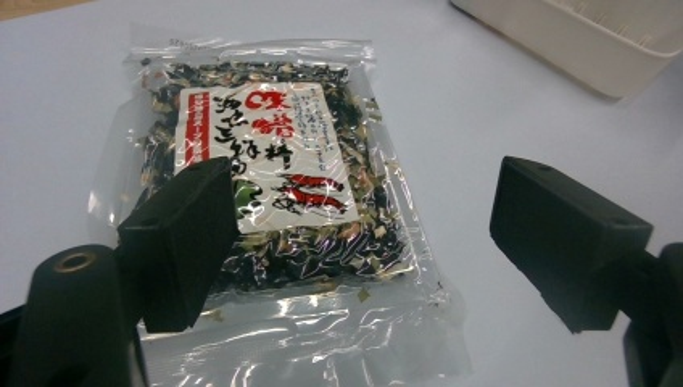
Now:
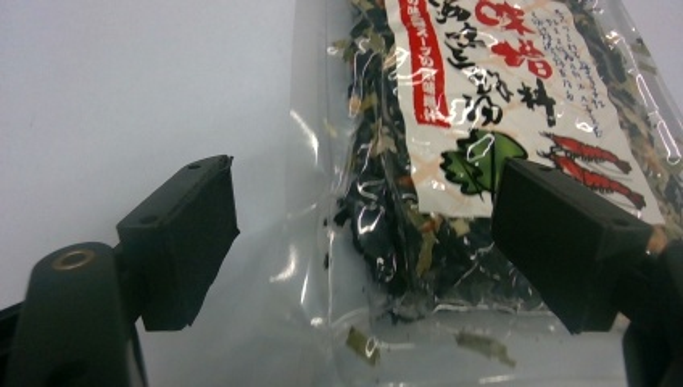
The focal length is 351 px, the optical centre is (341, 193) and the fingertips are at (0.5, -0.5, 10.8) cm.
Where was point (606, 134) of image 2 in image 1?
[329, 167]
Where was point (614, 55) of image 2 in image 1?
[354, 112]
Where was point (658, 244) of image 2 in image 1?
[350, 233]
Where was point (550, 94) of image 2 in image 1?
[289, 148]
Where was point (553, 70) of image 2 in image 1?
[295, 131]
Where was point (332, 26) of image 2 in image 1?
[140, 128]
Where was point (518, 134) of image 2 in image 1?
[257, 178]
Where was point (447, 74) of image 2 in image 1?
[211, 148]
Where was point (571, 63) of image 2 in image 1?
[312, 124]
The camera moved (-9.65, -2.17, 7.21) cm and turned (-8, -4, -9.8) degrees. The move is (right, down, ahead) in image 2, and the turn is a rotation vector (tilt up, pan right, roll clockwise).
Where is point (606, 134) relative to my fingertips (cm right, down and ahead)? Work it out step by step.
In image 1: (329, 167)
Lens distortion: small
With the camera's turn undone = (329, 167) rotated by (8, 4, 9.8) degrees = (362, 117)
Disparity in x = 362 - 606 = -244 px
Pixels from centre = 362 - 341 = 21 px
Depth = (focal length · move right - pixels from centre · move ahead) / disparity = (351 · (-9.65) - 21 · 7.21) / (-244) = (-3387.15 - 151.41) / (-244) = -3538.56 / (-244) = 14.5 cm
Right of the camera ≈ 11.1 cm
Down from the camera ≈ -2.5 cm
From the fingertips = (right, down, depth) - fingertips = (11.1, -2.5, 14.5) - (0.5, -0.5, 10.8) = (10.6, -2.0, 3.7) cm
Between the fingers? no
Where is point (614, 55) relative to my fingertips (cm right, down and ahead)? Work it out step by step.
In image 1: (354, 112)
Lens distortion: small
With the camera's turn undone = (354, 112) rotated by (8, 4, 9.8) degrees = (398, 64)
Disparity in x = 398 - 614 = -216 px
Pixels from centre = 398 - 341 = 57 px
Depth = (focal length · move right - pixels from centre · move ahead) / disparity = (351 · (-9.65) - 57 · 7.21) / (-216) = (-3387.15 - 410.97) / (-216) = -3798.12 / (-216) = 17.6 cm
Right of the camera ≈ 13.9 cm
Down from the camera ≈ -7.0 cm
From the fingertips = (right, down, depth) - fingertips = (13.9, -7.0, 17.6) - (0.5, -0.5, 10.8) = (13.4, -6.5, 6.8) cm
Between the fingers? no
